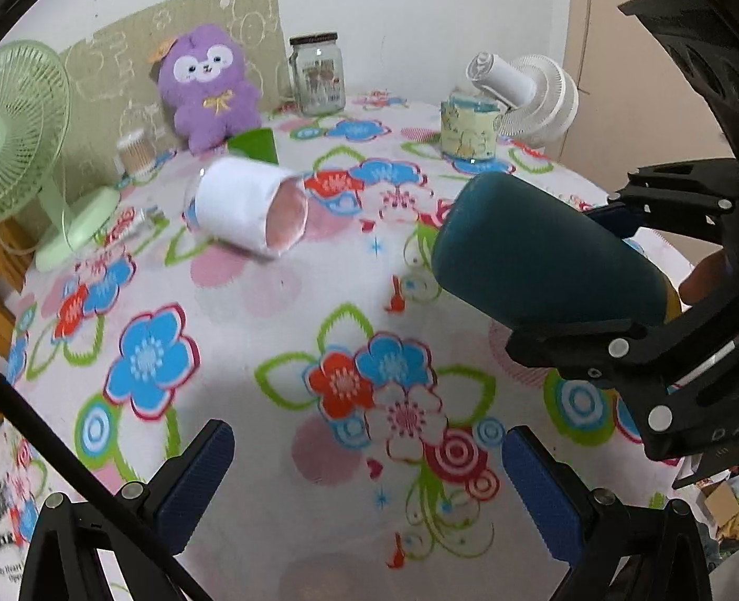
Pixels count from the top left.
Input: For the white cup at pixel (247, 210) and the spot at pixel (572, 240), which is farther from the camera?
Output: the white cup at pixel (247, 210)
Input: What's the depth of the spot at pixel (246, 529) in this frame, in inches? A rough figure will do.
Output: 5 in
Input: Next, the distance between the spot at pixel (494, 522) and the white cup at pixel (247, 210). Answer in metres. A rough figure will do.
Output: 0.23 m
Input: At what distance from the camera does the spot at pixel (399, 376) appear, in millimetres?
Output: 170 mm
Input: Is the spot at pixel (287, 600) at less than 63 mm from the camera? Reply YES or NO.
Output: NO
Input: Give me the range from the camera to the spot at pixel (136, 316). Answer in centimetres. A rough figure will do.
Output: 21 cm
